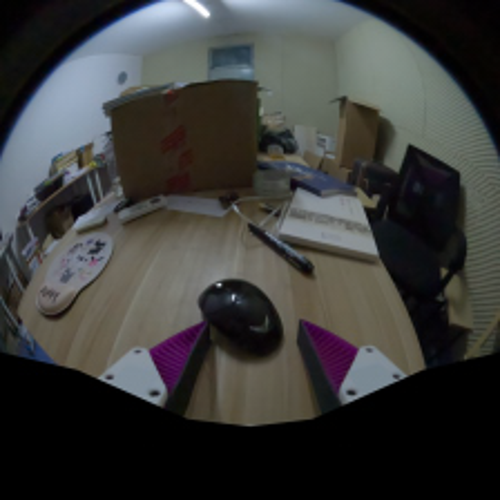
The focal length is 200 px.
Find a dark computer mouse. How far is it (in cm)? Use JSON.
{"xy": [239, 311], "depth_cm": 17.6}
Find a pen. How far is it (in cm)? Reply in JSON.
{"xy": [286, 253], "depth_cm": 28.8}
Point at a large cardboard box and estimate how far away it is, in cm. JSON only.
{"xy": [197, 137], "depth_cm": 42.7}
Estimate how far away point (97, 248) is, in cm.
31.7
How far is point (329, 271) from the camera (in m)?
0.272
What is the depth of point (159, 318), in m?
0.211
